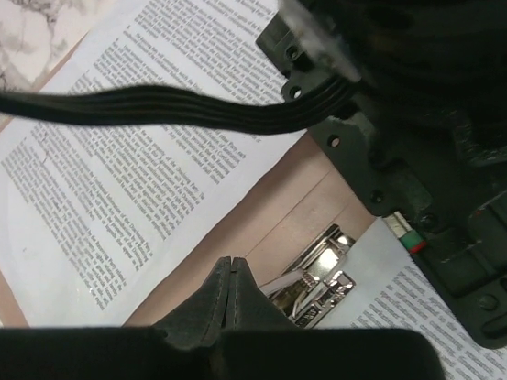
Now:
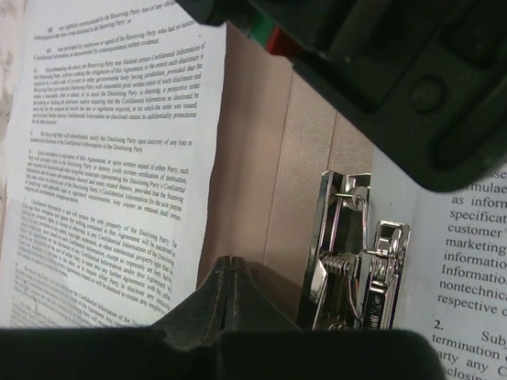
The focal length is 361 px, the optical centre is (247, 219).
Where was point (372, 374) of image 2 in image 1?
on the gripper
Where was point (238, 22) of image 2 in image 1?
moved
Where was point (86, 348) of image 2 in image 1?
on the gripper
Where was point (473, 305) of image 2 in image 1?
hidden
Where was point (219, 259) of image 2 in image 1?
on the gripper
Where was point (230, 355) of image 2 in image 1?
on the gripper
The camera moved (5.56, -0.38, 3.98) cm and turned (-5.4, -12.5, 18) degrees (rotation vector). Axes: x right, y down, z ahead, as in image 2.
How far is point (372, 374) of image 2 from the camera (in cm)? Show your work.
In image 1: it moves with the camera, so can't triangulate
Depth by eye ≈ 3.1 cm
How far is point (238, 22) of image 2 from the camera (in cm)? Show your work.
In image 1: it moved, so can't triangulate
Depth by eye ≈ 5.7 cm
